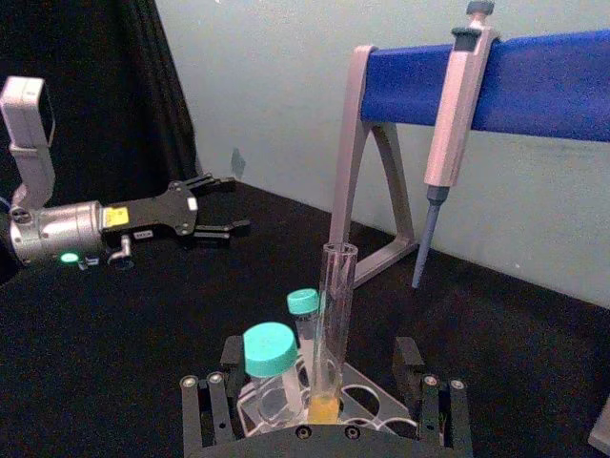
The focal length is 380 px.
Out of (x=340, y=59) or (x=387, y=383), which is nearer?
(x=387, y=383)

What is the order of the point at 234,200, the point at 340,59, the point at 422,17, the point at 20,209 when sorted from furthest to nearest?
the point at 234,200
the point at 340,59
the point at 422,17
the point at 20,209

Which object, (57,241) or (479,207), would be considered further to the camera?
(479,207)

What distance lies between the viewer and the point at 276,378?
0.22 metres

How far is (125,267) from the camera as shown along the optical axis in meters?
0.40

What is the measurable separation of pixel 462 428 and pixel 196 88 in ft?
3.03

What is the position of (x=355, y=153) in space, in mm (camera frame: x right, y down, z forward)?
(57, -82, 405)

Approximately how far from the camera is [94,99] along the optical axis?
0.87 m

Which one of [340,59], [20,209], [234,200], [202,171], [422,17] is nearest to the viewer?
[20,209]

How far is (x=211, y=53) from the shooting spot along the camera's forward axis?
31.19 inches

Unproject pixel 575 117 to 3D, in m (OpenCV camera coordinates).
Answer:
(0.184, -0.075, 0.251)

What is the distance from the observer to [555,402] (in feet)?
0.99

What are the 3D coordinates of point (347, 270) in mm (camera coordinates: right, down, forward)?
(23, 21, 191)

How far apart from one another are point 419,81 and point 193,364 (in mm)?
347

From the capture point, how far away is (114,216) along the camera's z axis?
15.38 inches

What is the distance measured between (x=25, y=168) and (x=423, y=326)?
40.0 cm

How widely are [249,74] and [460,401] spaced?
2.330ft

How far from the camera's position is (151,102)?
0.93 meters

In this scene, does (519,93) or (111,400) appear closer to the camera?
(519,93)

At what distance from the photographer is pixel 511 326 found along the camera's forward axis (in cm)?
38.2

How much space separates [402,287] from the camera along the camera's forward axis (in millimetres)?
463

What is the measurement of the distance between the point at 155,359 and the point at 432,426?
0.34m

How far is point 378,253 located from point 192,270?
10.54 inches
